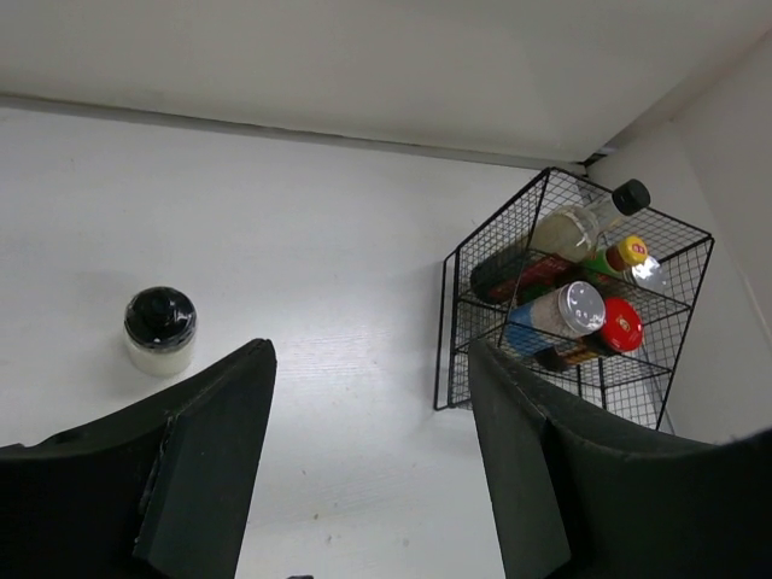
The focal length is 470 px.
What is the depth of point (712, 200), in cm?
78.2
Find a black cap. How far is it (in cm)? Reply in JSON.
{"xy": [631, 196], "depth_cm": 44.8}
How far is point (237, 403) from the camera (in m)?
0.112
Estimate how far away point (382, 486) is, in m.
0.543
